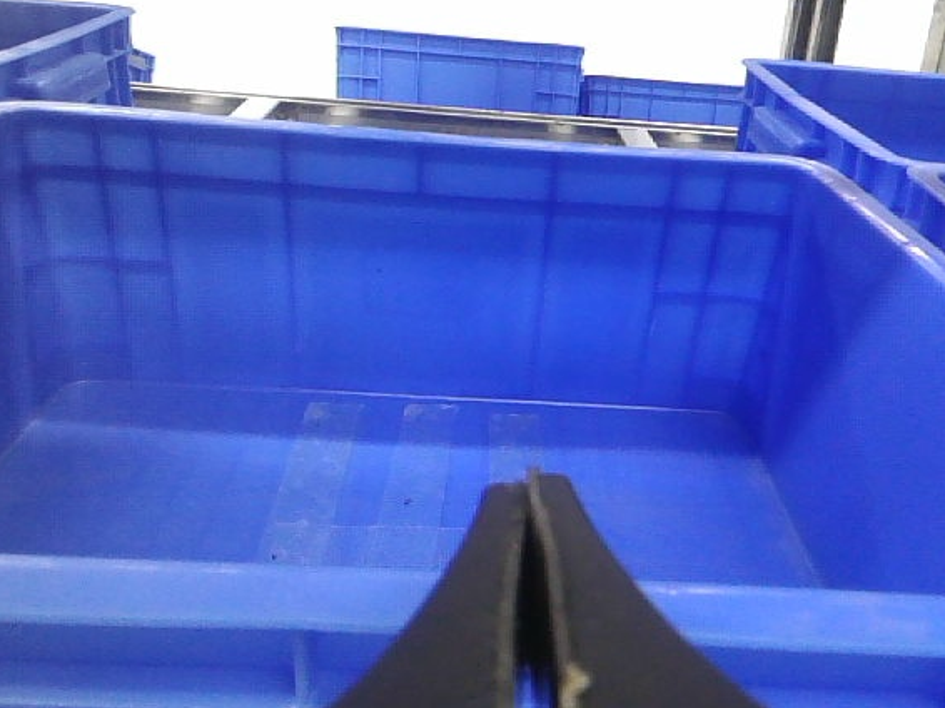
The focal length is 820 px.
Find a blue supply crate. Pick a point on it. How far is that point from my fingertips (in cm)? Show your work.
Where the fingertips would meet: pixel (533, 542), depth ≈ 11.7 cm
Blue supply crate: pixel (389, 67), depth ≈ 143.3 cm
Ahead = object depth − fingertip depth = 143.3 − 11.7 = 131.6 cm
Right of the fingertips ≈ -21.6 cm
Down from the fingertips ≈ -46.5 cm
Straight-line distance = √(ahead² + right² + down²) = √(131.6² + (-21.6)² + (-46.5)²) = 141.2 cm
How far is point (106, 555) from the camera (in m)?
0.37
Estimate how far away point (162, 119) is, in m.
0.41
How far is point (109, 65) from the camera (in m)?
0.65
